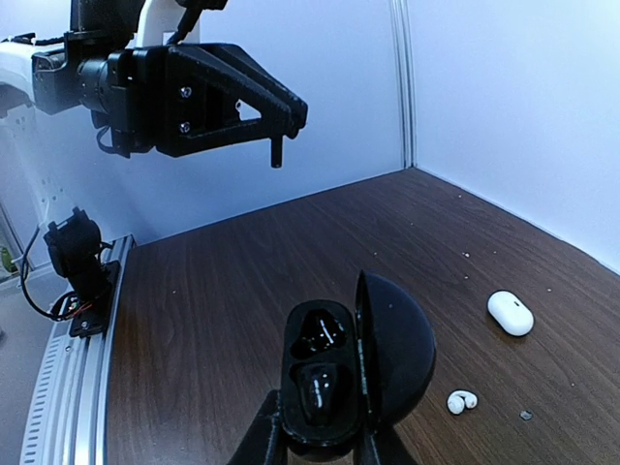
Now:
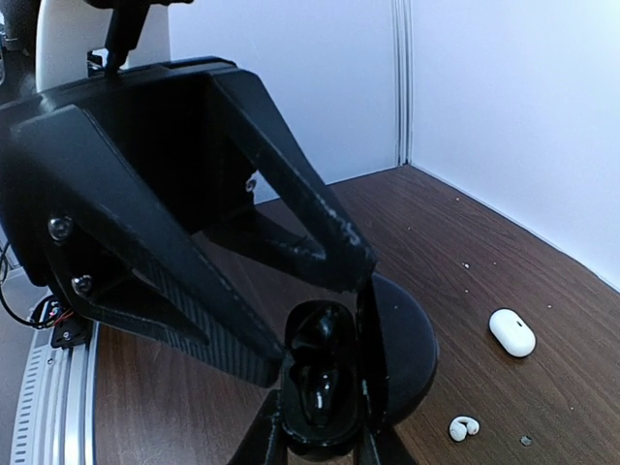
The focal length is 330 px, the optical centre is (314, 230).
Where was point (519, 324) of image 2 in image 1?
[517, 304]
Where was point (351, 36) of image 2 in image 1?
[352, 45]
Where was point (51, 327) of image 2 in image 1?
[70, 319]
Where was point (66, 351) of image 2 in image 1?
[83, 340]
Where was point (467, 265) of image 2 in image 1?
[467, 255]
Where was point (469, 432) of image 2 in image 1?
[467, 405]
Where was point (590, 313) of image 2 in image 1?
[590, 295]
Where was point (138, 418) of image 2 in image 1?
[149, 396]
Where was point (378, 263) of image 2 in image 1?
[381, 255]
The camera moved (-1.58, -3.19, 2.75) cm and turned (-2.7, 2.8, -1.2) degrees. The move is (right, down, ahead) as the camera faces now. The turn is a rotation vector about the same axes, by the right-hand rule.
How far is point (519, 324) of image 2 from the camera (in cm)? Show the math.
Match in image 1: (517, 304)
Lens distortion: too large to triangulate
Depth ~ 31.4 cm
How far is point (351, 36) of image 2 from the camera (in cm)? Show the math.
Match in image 1: (352, 45)
Lens distortion: too large to triangulate
Depth ~ 63.5 cm
